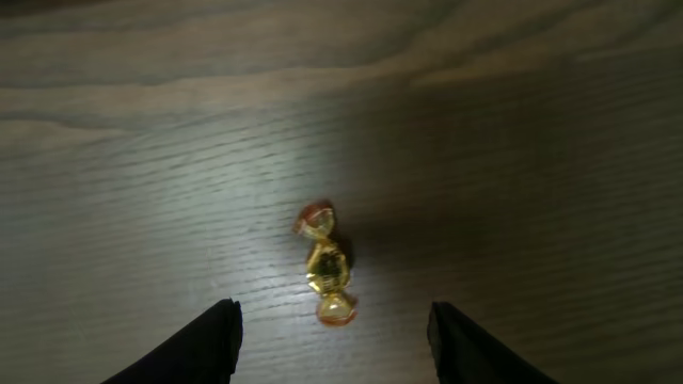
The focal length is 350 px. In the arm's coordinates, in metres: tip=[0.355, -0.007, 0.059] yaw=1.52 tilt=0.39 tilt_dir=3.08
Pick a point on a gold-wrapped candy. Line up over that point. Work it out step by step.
Gold-wrapped candy: pixel (328, 271)
Where the gripper would land: (341, 246)
Error right in the image ≈ -0.005 m
Error up in the image ≈ -0.010 m
Image right, in the arm's axes = (cos(yaw), sin(yaw)) = (cos(1.52), sin(1.52)) = (0.051, 0.999)
Image up, in the arm's axes = (-sin(yaw), cos(yaw)) = (-0.999, 0.051)
Move = error right · image right + error up · image up = -0.005 · (0.051, 0.999) + (-0.010) · (-0.999, 0.051) = (0.010, -0.006) m
New position = tip + move = (0.355, -0.007) + (0.010, -0.006) = (0.365, -0.013) m
Distance to move = √(0.010² + (-0.006)²) = 0.012 m
Already lined up (within 0.02 m)? 0.012 < 0.02, so yes
